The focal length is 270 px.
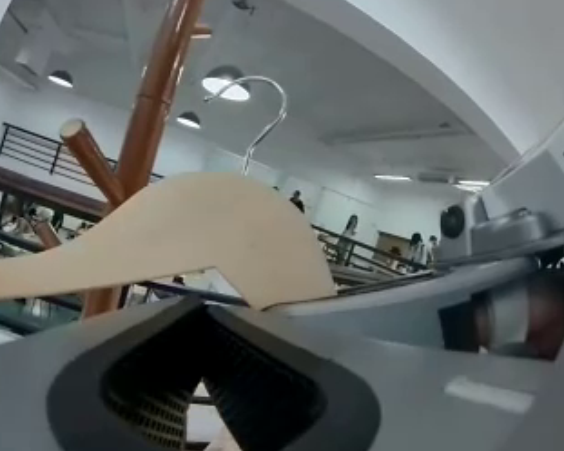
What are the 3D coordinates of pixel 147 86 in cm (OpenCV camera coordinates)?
(-11.2, -12.0, 19.5)

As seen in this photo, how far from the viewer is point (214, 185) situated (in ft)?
0.420

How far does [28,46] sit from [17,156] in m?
3.891

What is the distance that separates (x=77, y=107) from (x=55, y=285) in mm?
7320

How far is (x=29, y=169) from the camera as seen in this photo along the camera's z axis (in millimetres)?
4714

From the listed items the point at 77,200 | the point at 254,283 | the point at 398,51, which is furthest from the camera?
the point at 398,51

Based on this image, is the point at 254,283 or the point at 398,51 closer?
the point at 254,283

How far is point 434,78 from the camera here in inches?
59.42

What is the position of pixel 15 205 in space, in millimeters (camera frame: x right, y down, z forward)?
(-7560, -213, 5531)

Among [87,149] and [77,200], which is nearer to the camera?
[87,149]

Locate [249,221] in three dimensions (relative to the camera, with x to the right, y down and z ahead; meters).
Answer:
(-0.015, -0.002, 0.130)

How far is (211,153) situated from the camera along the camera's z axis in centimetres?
660.7

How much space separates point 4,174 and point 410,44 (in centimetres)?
197.4

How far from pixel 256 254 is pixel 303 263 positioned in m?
0.023

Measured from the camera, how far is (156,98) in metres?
0.200

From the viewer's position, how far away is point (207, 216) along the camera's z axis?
0.125 m

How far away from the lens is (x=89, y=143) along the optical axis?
0.445ft

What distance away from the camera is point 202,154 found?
6.520m

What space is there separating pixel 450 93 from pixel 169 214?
206.4 cm

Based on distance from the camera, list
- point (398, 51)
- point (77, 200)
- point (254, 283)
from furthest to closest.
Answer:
1. point (398, 51)
2. point (77, 200)
3. point (254, 283)

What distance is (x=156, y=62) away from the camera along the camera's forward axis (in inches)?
7.59

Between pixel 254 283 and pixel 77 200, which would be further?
pixel 77 200

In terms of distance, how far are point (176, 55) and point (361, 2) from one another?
53.88 inches
